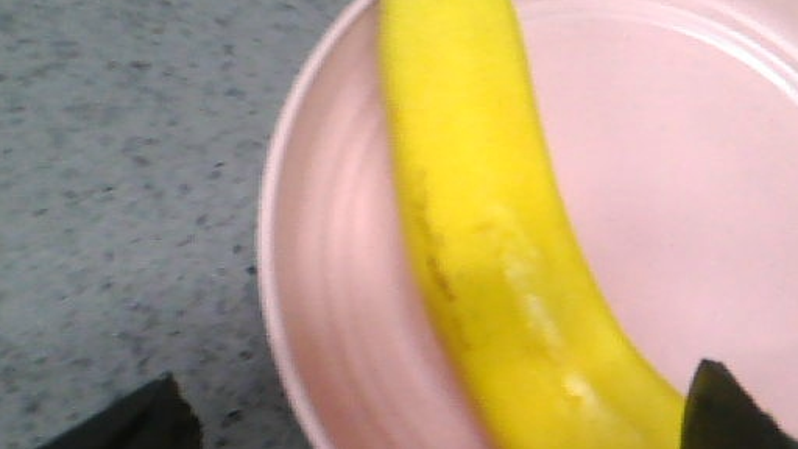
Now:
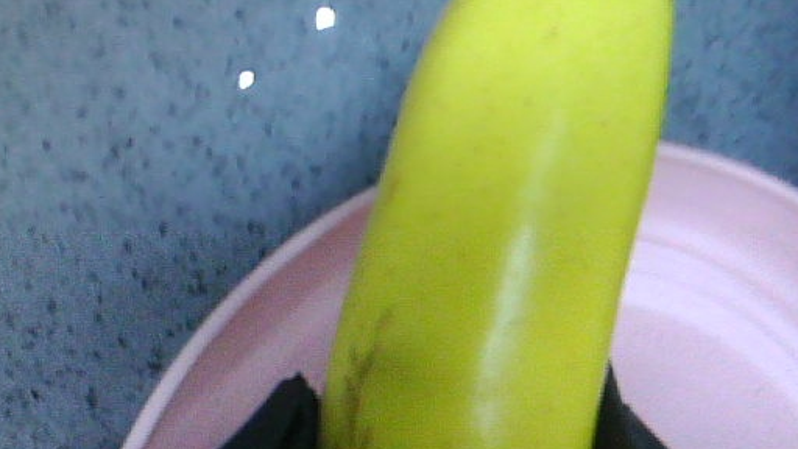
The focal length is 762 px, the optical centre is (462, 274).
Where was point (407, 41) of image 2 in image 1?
out of view
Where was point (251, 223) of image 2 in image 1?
hidden
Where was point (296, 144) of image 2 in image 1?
out of view
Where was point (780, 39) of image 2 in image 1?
out of view
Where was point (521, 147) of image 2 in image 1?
out of view
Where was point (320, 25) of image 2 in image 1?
out of view
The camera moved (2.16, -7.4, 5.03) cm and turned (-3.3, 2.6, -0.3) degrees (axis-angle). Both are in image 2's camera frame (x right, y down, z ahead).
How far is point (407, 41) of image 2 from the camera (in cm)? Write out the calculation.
In image 1: out of view, so can't triangulate
Estimated depth ≈ 19.2 cm
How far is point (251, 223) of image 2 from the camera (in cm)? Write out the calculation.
In image 1: hidden, so can't triangulate
Estimated depth ≈ 17.5 cm
